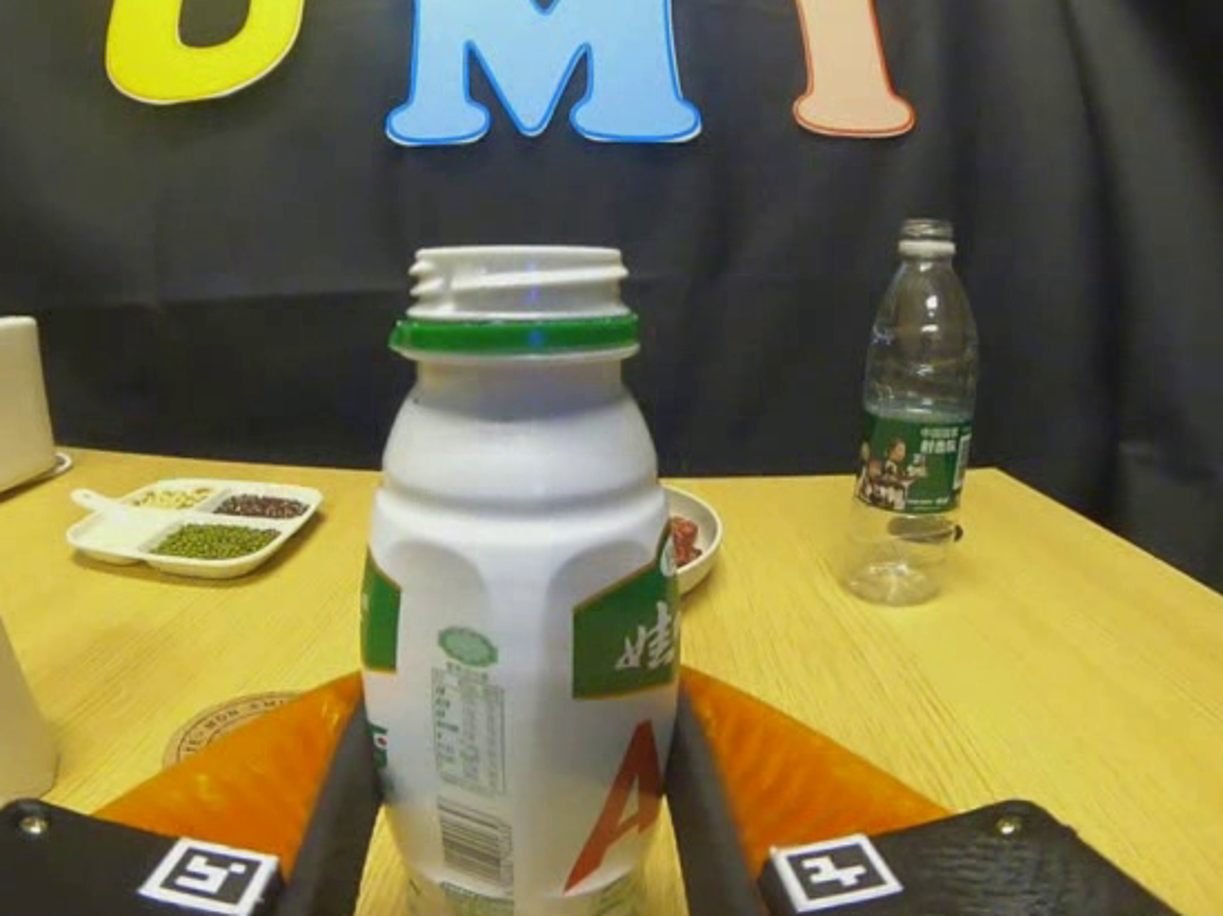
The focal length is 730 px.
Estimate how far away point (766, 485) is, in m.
0.570
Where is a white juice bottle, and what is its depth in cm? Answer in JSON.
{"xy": [519, 543], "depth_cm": 9.7}
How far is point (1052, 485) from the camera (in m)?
0.666
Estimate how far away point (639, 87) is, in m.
0.670
